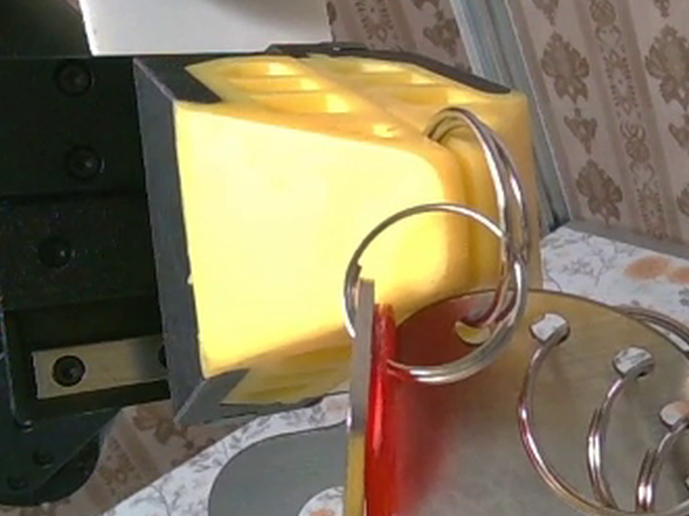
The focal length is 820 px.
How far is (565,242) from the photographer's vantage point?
0.828 meters

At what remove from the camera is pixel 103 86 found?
0.146 meters

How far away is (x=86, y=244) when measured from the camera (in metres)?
0.151

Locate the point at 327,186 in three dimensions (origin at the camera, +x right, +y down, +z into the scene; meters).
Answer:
(-0.002, -0.008, 0.090)

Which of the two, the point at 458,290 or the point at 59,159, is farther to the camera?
the point at 59,159

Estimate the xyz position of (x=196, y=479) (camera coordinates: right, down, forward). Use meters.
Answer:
(-0.127, 0.191, 0.698)

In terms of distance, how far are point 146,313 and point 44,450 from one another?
0.107 m

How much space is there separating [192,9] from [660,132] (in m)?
0.649

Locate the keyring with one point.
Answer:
(471,231)

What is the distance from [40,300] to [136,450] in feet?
2.233

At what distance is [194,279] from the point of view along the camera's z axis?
4.01 inches

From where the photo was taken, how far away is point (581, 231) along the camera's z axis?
0.834 m

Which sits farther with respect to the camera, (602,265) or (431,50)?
(431,50)

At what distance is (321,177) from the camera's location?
91mm

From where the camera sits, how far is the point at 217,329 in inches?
3.95

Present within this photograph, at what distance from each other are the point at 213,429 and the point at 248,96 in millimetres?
722

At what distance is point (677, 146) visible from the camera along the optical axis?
2.355 feet

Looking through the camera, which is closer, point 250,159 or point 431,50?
point 250,159

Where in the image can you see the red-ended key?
(377, 408)
